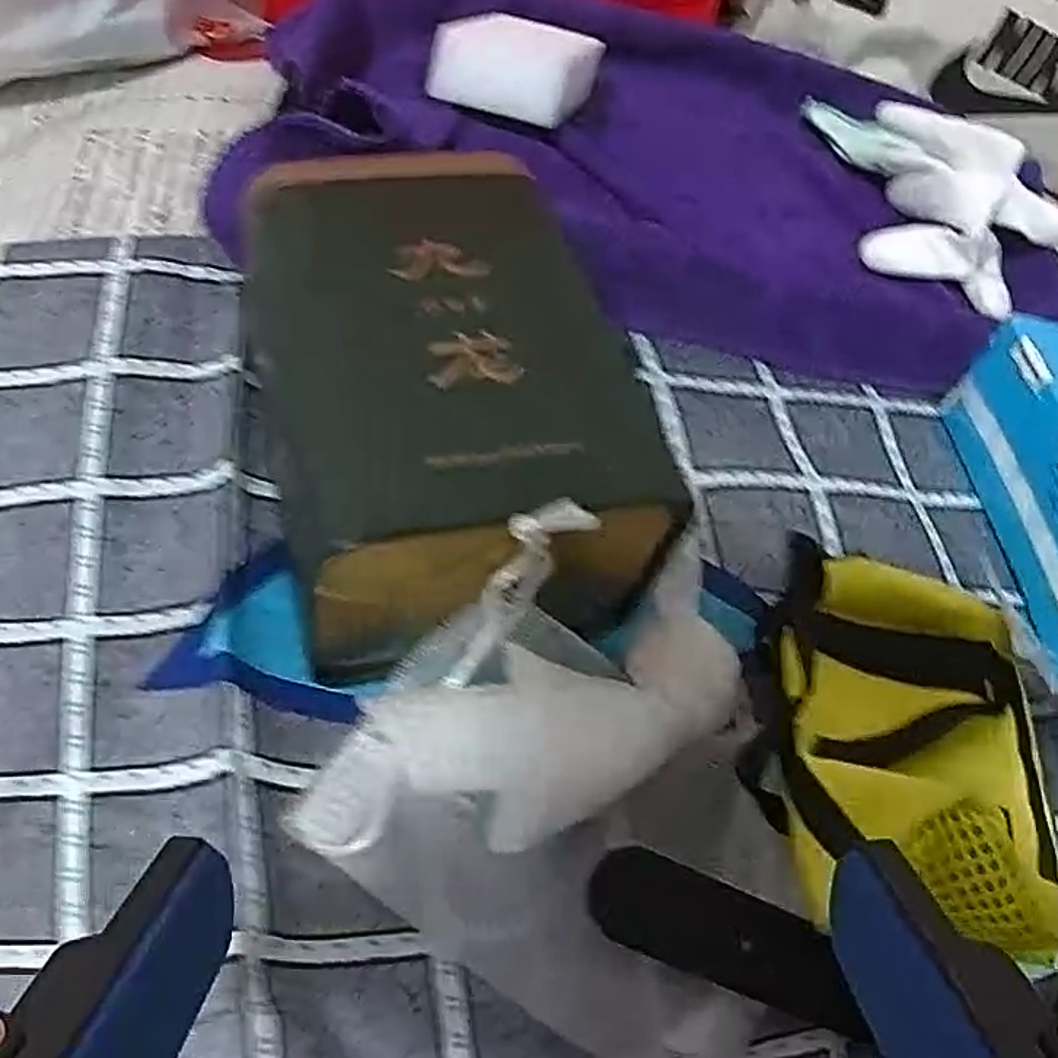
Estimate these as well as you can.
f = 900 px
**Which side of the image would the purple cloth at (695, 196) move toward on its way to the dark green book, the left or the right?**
left

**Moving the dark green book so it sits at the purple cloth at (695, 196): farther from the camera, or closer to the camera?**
farther

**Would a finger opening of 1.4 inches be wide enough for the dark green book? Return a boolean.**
false

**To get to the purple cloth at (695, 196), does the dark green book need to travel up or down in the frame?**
up

